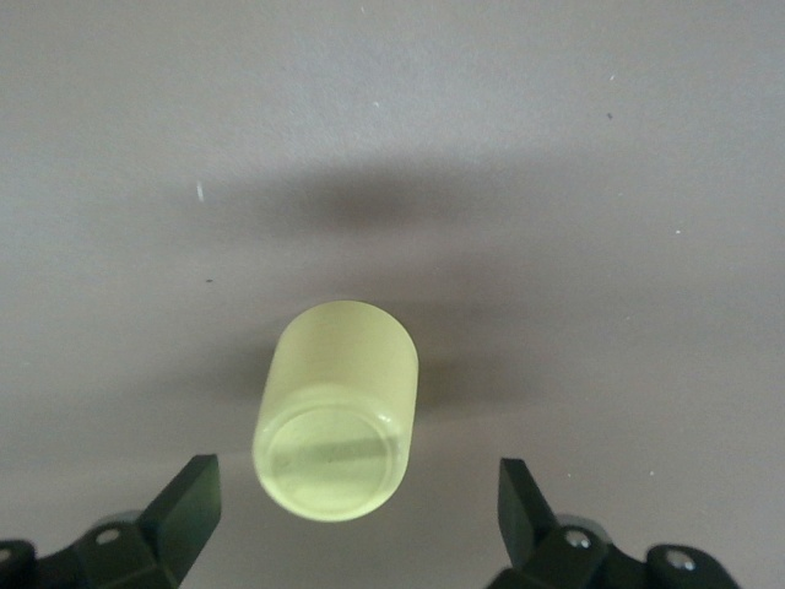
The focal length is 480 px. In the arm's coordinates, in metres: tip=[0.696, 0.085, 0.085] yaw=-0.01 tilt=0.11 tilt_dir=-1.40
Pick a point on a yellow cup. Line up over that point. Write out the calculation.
Yellow cup: pixel (336, 414)
Spot straight below the gripper: (364, 460)
Error right in the picture ≈ -0.009 m
Error up in the picture ≈ 0.019 m
Picture right, in the arm's axes = (cos(yaw), sin(yaw)) = (cos(-0.01), sin(-0.01)) = (1.000, -0.010)
Picture up, in the arm's axes = (-sin(yaw), cos(yaw)) = (0.010, 1.000)
Move = error right × picture right + error up × picture up = -0.009 × (1.000, -0.010) + 0.019 × (0.010, 1.000) = (-0.009, 0.019) m
New position = tip + move = (0.696, 0.085) + (-0.009, 0.019) = (0.687, 0.104) m
Length of the move = √((-0.009)² + 0.019²) = 0.021 m
Lined up to begin with (within 0.02 m)? 0.021 ≥ 0.02, so no
